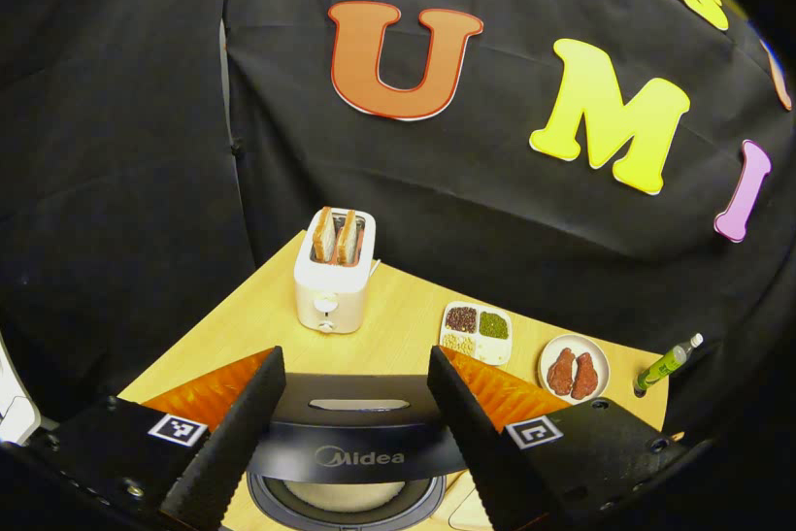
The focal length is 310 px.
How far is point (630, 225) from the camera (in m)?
0.492
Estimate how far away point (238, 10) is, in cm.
49.2
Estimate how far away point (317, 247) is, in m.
0.470
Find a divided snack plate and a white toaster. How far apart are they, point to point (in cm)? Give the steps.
Divided snack plate: pixel (476, 330), depth ≈ 52.1 cm
White toaster: pixel (334, 276), depth ≈ 42.7 cm
Difference across the image ≈ 28.4 cm
Depth difference = 52.1 - 42.7 = 9.4 cm
Total distance = sqrt(difference across the image^2 + depth difference^2) = sqrt(28.4^2 + 9.4^2) = 29.9 cm
